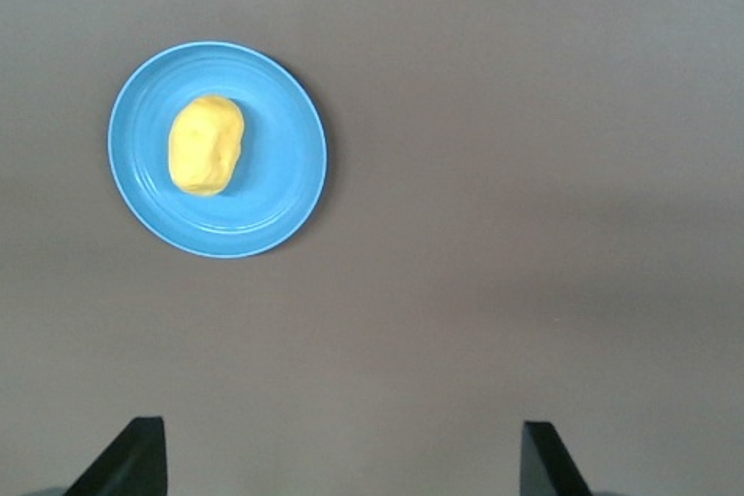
Move the end effector until it points at the plate at (269, 196) — how far in each direction, sideways and vertical? 10.0 centimeters left / 2.8 centimeters up
What depth would a depth sensor at the camera report for the plate at (269, 196)? 57.7 centimeters
